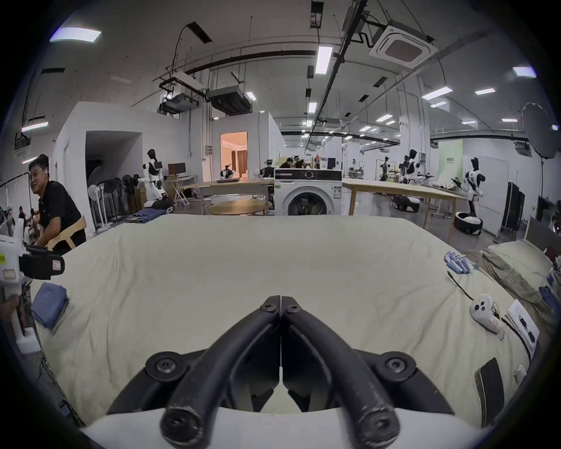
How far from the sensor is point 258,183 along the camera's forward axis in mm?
1422

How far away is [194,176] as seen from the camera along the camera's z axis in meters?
5.240

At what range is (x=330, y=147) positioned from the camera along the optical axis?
728.9 centimetres

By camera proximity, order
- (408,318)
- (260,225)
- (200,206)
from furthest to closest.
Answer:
(200,206)
(260,225)
(408,318)

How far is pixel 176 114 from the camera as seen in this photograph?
15.304 feet

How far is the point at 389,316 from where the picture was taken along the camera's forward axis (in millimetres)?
266

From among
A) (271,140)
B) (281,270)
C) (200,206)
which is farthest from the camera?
(271,140)

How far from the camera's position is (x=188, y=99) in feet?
13.111

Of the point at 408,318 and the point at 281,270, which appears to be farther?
the point at 281,270

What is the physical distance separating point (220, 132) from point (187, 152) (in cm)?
152.8

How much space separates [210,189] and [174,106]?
5217 mm

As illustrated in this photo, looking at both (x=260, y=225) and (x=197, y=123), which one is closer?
(x=260, y=225)

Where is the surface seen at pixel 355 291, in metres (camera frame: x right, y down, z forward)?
(0.183, 0.162, 0.358)

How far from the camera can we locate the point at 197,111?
4757 mm

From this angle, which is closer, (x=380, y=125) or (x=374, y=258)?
(x=374, y=258)

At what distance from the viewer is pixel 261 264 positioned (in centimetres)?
48.8

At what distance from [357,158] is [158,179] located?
790.9 centimetres

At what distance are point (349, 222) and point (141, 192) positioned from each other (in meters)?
5.217

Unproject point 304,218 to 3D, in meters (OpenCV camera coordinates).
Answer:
(0.137, -0.033, 0.958)

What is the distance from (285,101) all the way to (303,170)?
8318 mm

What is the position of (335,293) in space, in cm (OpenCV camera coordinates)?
(13.1, 16.3, 35.9)

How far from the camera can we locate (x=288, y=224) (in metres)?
0.850

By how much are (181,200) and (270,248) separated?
15.410 feet
